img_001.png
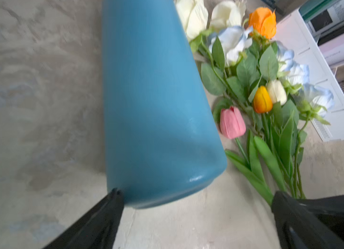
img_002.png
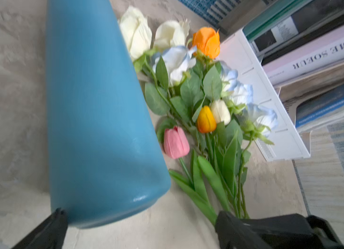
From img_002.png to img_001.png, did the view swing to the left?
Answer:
Yes.
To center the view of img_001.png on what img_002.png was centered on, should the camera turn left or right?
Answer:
Right.
